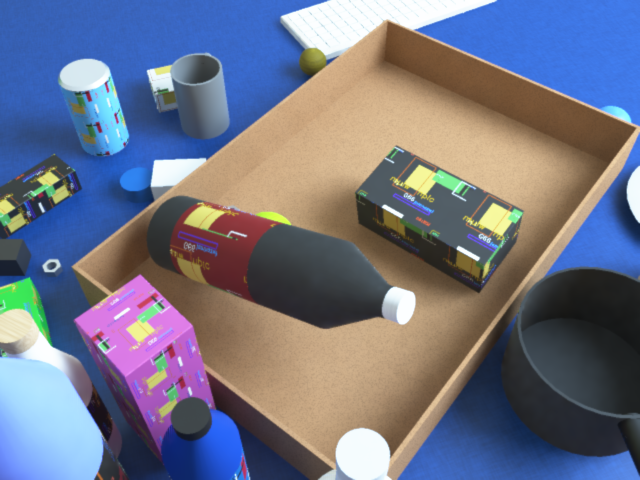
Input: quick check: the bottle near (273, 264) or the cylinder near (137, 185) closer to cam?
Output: bottle
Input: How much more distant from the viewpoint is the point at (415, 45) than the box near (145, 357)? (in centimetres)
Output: 49.5
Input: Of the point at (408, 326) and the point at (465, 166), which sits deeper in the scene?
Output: point at (465, 166)
